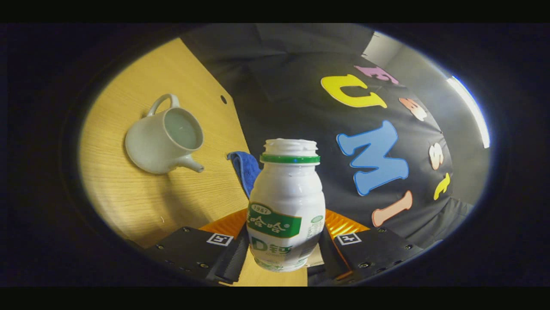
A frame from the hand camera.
Relative to the camera, pixel (316, 183) sits at a depth of 9 cm.
The range from the camera to pixel (335, 134) is 52 cm.
The distance from the camera to pixel (305, 108) comes out to 55 cm.
